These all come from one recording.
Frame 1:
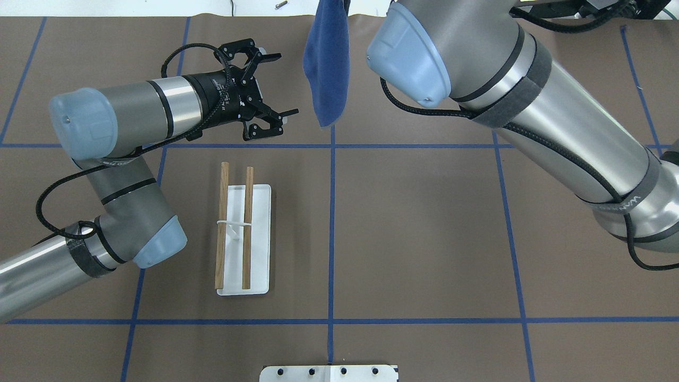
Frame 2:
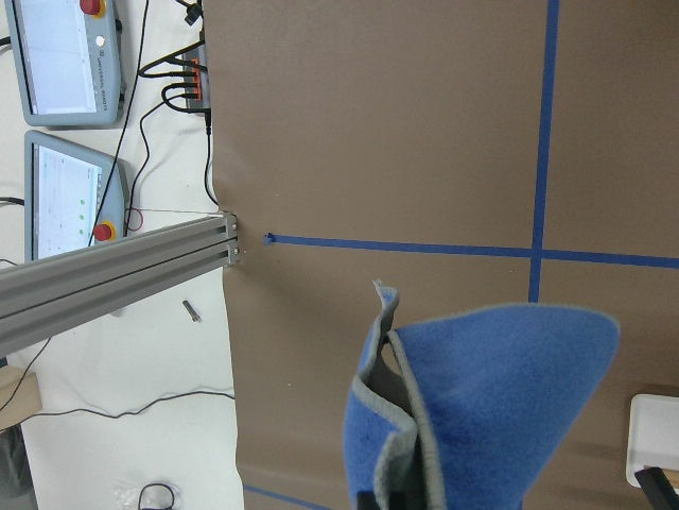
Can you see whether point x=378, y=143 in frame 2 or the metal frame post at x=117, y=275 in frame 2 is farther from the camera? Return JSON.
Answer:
{"value": "point x=378, y=143 in frame 2"}
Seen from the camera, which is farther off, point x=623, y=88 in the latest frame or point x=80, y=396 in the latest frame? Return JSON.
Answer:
{"value": "point x=80, y=396 in the latest frame"}
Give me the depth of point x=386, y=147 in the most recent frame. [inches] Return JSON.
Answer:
{"value_in": 21.8}
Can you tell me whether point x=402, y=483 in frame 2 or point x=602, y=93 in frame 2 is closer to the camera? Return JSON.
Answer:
{"value": "point x=402, y=483 in frame 2"}
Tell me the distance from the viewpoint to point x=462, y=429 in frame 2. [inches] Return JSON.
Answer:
{"value_in": 6.7}
